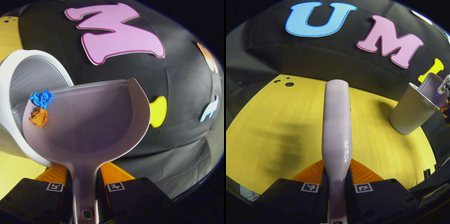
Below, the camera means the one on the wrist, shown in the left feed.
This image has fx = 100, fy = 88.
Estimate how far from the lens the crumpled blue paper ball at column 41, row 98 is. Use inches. 5.8 in
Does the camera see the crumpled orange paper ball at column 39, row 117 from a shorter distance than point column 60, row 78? Yes
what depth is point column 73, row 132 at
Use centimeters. 14.8 cm
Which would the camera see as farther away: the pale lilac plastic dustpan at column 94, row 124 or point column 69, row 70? Point column 69, row 70
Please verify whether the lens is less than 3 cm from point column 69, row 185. No
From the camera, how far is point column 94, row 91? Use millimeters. 174 mm
